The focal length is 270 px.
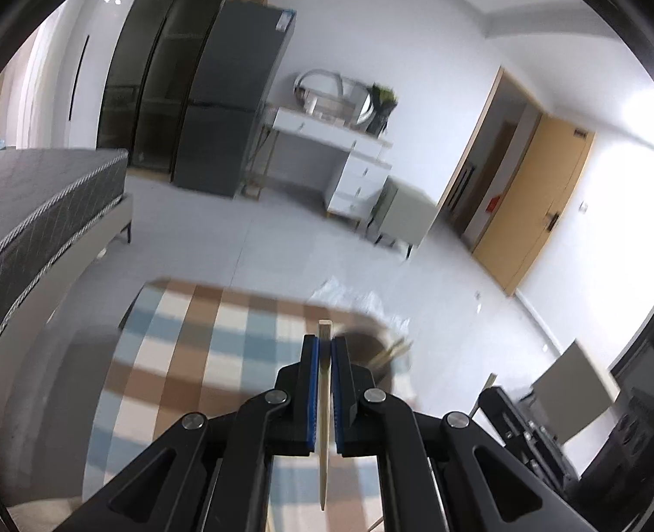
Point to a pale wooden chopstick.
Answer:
[323,417]

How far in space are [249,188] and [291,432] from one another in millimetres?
2140

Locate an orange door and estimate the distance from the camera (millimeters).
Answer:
(535,209), 2119 millimeters

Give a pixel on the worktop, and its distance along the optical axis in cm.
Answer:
[185,365], 37.9 cm

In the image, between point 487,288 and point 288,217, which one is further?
point 487,288

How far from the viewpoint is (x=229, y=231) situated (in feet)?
4.727

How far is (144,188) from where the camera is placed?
4.846ft

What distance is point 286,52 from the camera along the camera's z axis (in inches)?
62.72

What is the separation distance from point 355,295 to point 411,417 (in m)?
1.277

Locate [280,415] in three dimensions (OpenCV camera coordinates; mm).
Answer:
(-14, 45, 71)

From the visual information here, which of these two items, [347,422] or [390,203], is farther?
[390,203]

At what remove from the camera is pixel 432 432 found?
0.209 feet

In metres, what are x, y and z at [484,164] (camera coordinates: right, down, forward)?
(2.550, -1.679, 3.590)

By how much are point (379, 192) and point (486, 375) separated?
1472 millimetres

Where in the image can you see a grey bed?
(33, 209)

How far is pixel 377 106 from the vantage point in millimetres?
1854

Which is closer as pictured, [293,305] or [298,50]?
[293,305]

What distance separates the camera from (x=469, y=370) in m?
1.174

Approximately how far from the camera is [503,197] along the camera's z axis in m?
2.576

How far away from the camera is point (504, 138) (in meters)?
3.147

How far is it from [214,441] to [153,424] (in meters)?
0.349
